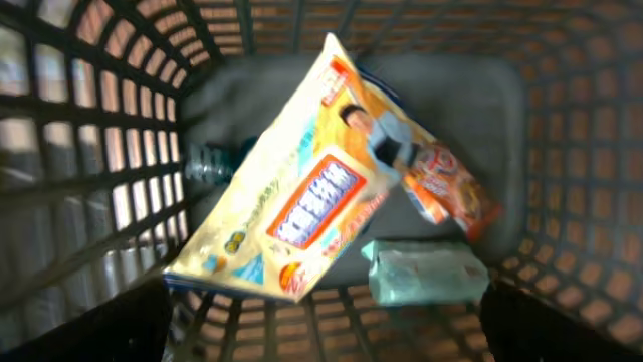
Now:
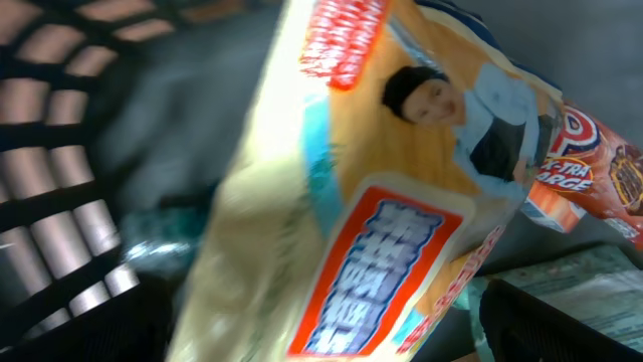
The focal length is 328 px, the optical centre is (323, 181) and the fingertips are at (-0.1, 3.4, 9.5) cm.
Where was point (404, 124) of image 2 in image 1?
[346, 126]
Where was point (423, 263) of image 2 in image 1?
[343, 201]
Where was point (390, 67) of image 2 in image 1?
[344, 101]
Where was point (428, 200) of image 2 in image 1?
[352, 167]
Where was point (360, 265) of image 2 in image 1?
[313, 193]
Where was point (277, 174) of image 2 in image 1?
[288, 134]
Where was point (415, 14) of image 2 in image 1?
[359, 84]
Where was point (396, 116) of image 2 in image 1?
[343, 121]
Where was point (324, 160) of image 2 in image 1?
[309, 133]
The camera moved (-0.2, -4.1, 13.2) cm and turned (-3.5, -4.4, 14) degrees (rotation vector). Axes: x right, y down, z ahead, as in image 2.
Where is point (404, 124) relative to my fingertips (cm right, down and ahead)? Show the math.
Match in image 1: (346, 126)
Lens distortion: small
Without the rotation = (346, 126) rotated by (3.5, 4.4, -14) degrees = (355, 98)
Shift in x = 355 - 404 = -49 px
Pixels from centre = 355 - 323 = 32 px
Depth = (focal length · move right - pixels from centre · move ahead) / shift = (328 · (-0.2) - 32 · 13.2) / (-49) = (-65.6 - 422.4) / (-49) = -488 / (-49) = 10.0 cm
Right of the camera = (x - centre x) · depth / focal length = (404 - 323) · 10.0 / 328 = 2.5 cm
Down from the camera = (y - centre y) · depth / focal length = (124 - 181) · 10.0 / 328 = -1.7 cm
From the fingertips = (right, down, depth) - fingertips = (2.5, -1.7, 10.0) - (-0.1, 3.4, 9.5) = (2.6, -5.1, 0.5) cm
Would the fingertips close on that exact spot? no
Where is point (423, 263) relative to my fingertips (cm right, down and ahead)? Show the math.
Match in image 1: (343, 201)
Lens distortion: small
Without the rotation = (343, 201) rotated by (3.5, 4.4, -14) degrees = (370, 173)
Shift in y = 173 - 263 = -90 px
Pixels from centre = 173 - 181 = -8 px
Depth = (focal length · move down - pixels from centre · move ahead) / shift = (328 · (-4.1) - (-8) · 13.2) / (-90) = (-1344.8 - (-105.6)) / (-90) = -1239.2 / (-90) = 13.8 cm
Right of the camera = (x - centre x) · depth / focal length = (423 - 323) · 13.8 / 328 = 4.2 cm
Down from the camera = (y - centre y) · depth / focal length = (263 - 181) · 13.8 / 328 = 3.5 cm
From the fingertips = (right, down, depth) - fingertips = (4.2, 3.5, 13.8) - (-0.1, 3.4, 9.5) = (4.3, 0.1, 4.3) cm
Would the fingertips close on that exact spot? no
